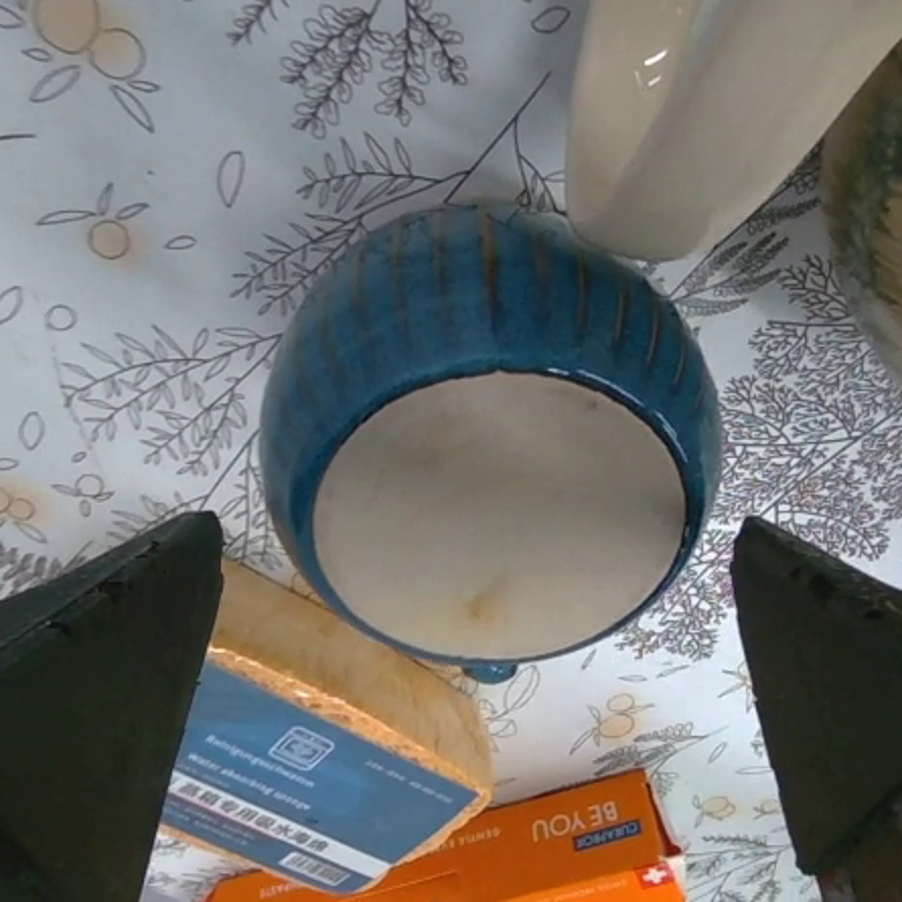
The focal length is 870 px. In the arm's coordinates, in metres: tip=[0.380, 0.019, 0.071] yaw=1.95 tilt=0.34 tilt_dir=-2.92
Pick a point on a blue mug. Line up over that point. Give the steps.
Blue mug: at (493, 465)
Where the gripper would land: (471, 534)
Error right in the picture ≈ 0.004 m
Error up in the picture ≈ 0.017 m
Picture right, in the arm's axes = (cos(yaw), sin(yaw)) = (cos(1.95), sin(1.95)) = (-0.370, 0.929)
Picture up, in the arm's axes = (-sin(yaw), cos(yaw)) = (-0.929, -0.370)
Move = error right * picture right + error up * picture up = 0.004 * (-0.370, 0.929) + 0.017 * (-0.929, -0.370) = (-0.017, -0.003) m
New position = tip + move = (0.380, 0.019) + (-0.017, -0.003) = (0.363, 0.016) m
Length of the move = sqrt((-0.017)^2 + (-0.003)^2) = 0.017 m
Lined up to begin with (within 0.02 m)? 0.017 < 0.02, so yes
